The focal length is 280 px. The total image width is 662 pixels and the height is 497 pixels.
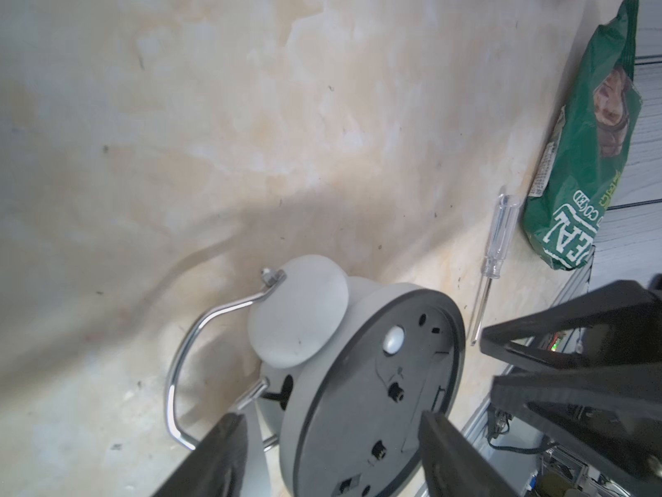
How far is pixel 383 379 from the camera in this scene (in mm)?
117

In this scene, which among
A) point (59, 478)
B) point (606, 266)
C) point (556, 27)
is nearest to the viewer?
point (59, 478)

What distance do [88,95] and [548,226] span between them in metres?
0.357

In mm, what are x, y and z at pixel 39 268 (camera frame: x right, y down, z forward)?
(-89, 6, 83)

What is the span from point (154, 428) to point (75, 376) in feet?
0.127

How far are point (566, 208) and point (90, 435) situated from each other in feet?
1.308

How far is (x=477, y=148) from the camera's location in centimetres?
22.2

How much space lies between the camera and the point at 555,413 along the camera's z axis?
0.425 feet

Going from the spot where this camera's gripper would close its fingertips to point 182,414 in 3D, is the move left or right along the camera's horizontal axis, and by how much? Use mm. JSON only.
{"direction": "left", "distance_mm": 64}

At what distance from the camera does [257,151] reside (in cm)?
11.7

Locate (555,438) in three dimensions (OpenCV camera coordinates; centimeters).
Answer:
(10.4, 8.3, 12.8)

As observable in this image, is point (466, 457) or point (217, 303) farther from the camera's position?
point (217, 303)

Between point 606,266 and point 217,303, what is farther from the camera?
point 606,266

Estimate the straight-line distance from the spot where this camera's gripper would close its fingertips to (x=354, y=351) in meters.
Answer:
0.024

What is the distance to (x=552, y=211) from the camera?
28.6cm

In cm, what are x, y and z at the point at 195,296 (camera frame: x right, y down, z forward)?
(-5.6, 1.9, 11.3)

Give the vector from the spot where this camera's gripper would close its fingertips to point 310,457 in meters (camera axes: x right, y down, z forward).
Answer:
(-0.006, 0.016, 0.005)

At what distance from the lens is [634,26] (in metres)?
0.293

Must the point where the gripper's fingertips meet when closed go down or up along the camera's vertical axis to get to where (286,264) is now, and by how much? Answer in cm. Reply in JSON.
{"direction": "up", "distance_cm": 4.8}

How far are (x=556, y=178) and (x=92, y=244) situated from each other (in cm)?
36.9

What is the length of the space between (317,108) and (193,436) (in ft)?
0.504

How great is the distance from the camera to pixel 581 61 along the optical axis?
12.28 inches

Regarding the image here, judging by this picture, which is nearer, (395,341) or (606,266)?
(395,341)

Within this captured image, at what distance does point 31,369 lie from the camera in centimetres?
8.5

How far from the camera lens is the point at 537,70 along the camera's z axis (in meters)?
0.255

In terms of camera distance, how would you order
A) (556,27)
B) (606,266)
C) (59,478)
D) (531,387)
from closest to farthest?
(59,478)
(531,387)
(556,27)
(606,266)

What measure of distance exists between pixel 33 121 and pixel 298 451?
0.125 meters
